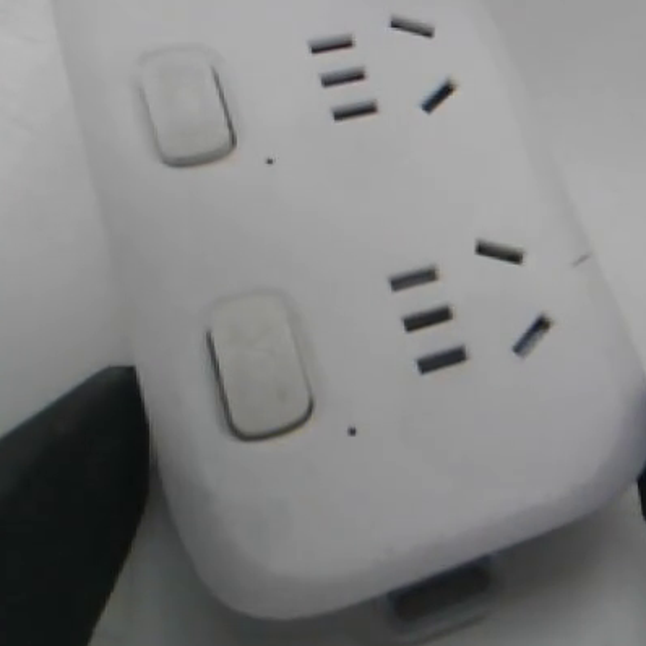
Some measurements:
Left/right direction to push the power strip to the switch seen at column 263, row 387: left.
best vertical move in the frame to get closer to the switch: up
